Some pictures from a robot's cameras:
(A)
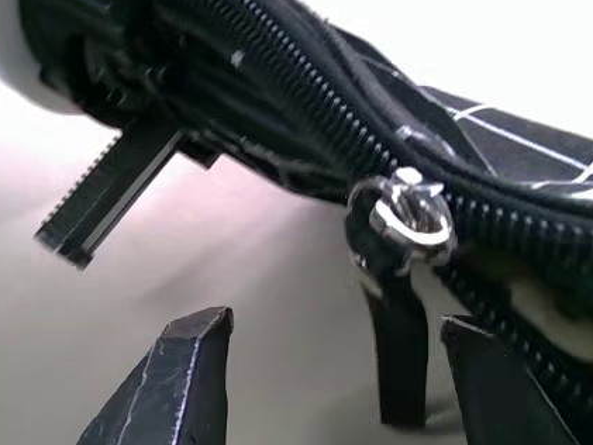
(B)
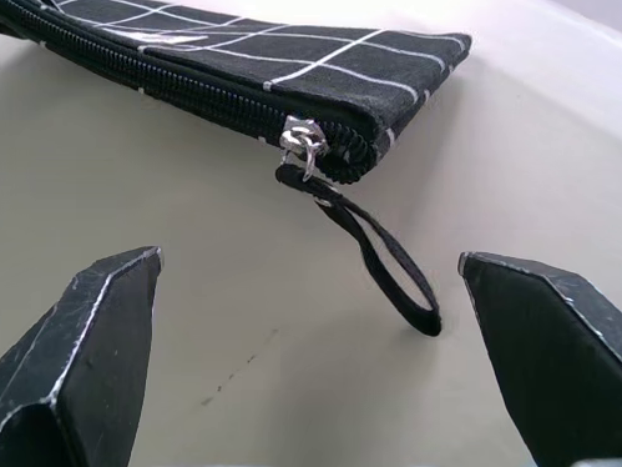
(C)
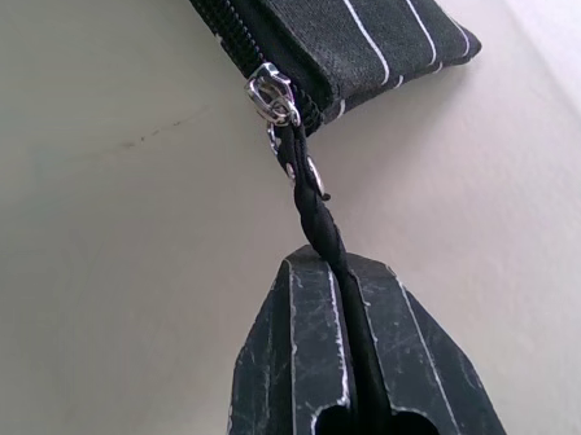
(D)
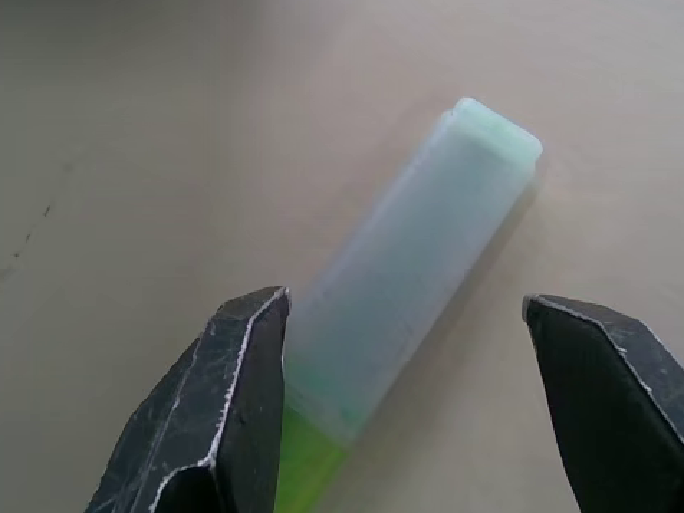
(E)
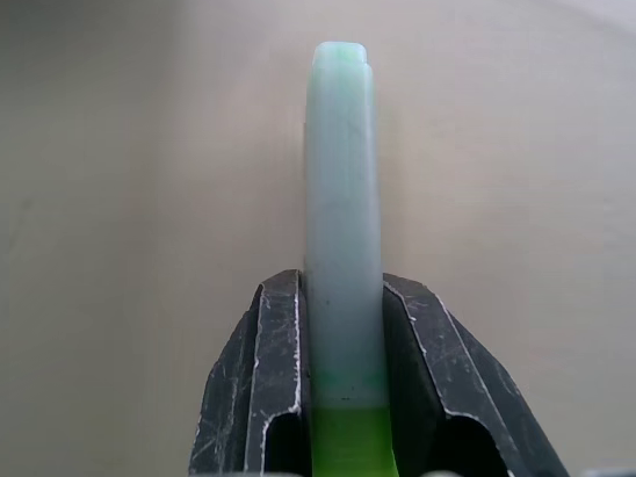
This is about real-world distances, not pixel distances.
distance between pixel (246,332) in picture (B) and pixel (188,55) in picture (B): 73 mm
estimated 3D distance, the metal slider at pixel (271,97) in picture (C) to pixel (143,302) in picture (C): 57 mm
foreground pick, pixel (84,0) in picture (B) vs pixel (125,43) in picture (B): pixel (125,43) in picture (B)
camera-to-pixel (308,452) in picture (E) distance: 64 mm
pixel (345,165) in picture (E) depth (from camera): 93 mm
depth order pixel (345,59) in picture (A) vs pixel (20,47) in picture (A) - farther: pixel (20,47) in picture (A)
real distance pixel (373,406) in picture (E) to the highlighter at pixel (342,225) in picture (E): 33 mm
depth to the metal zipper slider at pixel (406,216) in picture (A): 70 mm
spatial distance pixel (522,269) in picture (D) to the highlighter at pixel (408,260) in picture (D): 29 mm
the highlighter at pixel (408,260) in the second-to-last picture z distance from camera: 111 mm
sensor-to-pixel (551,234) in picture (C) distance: 153 mm
